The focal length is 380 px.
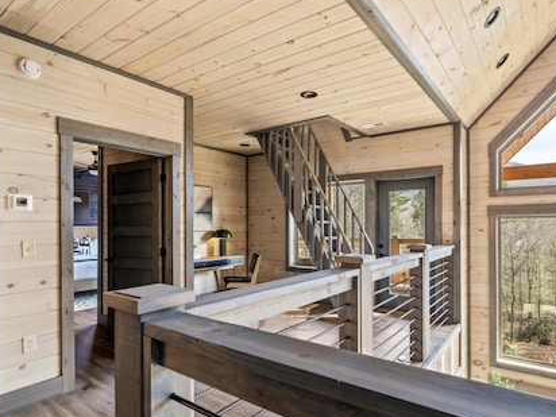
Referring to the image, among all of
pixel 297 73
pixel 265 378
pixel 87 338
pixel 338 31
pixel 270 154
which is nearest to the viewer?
pixel 265 378

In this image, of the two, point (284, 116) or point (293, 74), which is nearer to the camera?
point (293, 74)

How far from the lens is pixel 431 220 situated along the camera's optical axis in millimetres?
4646

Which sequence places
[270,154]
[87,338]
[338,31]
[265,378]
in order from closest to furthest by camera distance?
[265,378]
[338,31]
[87,338]
[270,154]

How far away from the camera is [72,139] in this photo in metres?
2.84

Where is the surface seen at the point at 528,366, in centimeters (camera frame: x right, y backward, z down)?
(283, -406, 179)

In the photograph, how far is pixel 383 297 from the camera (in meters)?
4.98

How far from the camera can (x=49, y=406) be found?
8.30ft

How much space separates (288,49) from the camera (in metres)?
2.70

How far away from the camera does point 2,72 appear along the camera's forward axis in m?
2.52

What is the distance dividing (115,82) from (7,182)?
1.15m

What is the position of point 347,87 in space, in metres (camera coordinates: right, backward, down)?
(0.63, -3.38, -1.08)

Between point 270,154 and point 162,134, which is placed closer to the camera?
point 162,134

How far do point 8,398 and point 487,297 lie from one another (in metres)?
4.62

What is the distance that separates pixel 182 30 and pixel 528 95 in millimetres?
3823

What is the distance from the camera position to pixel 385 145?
16.3 feet

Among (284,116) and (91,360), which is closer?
(91,360)

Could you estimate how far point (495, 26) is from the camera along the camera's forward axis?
10.1 ft

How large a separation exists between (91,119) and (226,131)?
225 cm

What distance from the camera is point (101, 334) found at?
419cm

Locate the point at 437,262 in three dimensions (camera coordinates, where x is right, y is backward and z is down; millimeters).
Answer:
(1851, -4237, 628)

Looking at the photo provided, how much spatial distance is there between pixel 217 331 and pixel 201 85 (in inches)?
115

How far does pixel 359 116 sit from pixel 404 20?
1.86 meters
